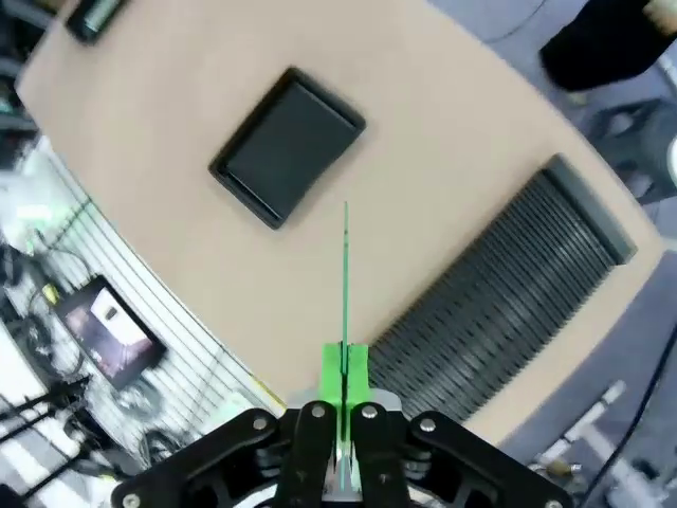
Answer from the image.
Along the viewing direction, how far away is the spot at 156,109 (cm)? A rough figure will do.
about 54 centimeters
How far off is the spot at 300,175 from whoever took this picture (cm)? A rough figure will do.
about 52 centimeters
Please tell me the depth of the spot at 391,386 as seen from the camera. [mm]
about 509 millimeters
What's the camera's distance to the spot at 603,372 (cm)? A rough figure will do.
about 130 centimeters
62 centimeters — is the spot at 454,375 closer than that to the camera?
yes
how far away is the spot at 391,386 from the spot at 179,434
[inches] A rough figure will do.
about 22 inches
